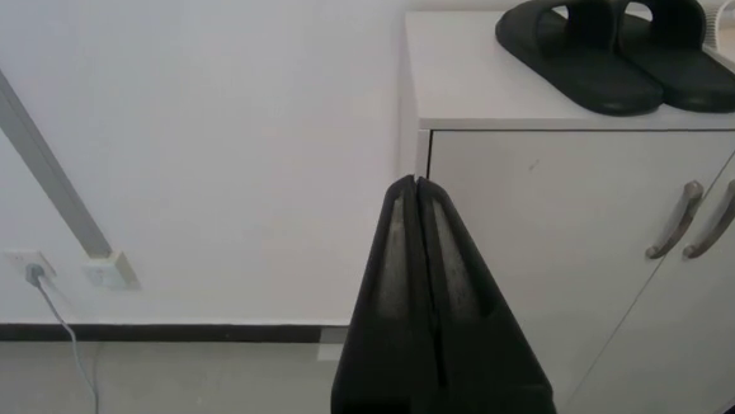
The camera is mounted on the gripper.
[request] What is the distance between the camera and the point at (x=659, y=307)? A rough figure will do. Write numbers in words.
[reply] five hundred one millimetres
[request] The point at (x=688, y=394) is how far from the camera? A rough figure will do. Write numbers in words.
[reply] six hundred sixty-nine millimetres
[request] I want to know how far the point at (x=258, y=319) is from the camera. A rough figure will do. Write numbers in words.
[reply] one thousand twenty-eight millimetres
[request] For the log: distance between the point at (x=659, y=307) and the point at (x=258, y=319)? A rough figure will do. Write numbers in words.
[reply] eight hundred forty-one millimetres
[request] So how far away from us is the point at (x=484, y=174) in this picture? A rough figure will do. Write numbers in words.
[reply] three hundred fifty-five millimetres
[request] Find the distance between the point at (x=688, y=394) and the point at (x=484, y=174). A rough figure will do. Write numbers in words.
[reply] six hundred forty-one millimetres
[request] How far is the point at (x=203, y=363) from where the picture was taken? A rough figure will do. Write numbers in words.
[reply] one thousand thirty-four millimetres
[request] Can you tell how far the point at (x=173, y=203) is from the camera? A rough figure will do. Write numbers in words.
[reply] seven hundred eighty-four millimetres
